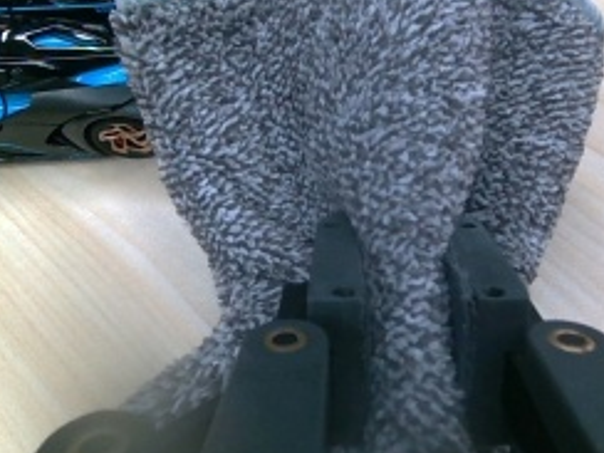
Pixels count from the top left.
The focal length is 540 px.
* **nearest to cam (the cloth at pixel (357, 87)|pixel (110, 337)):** cloth at pixel (357, 87)
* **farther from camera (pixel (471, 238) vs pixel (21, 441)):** pixel (21, 441)
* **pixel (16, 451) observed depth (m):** 0.15
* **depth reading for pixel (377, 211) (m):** 0.09
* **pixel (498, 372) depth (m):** 0.07
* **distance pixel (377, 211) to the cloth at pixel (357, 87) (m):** 0.02
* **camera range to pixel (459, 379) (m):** 0.08
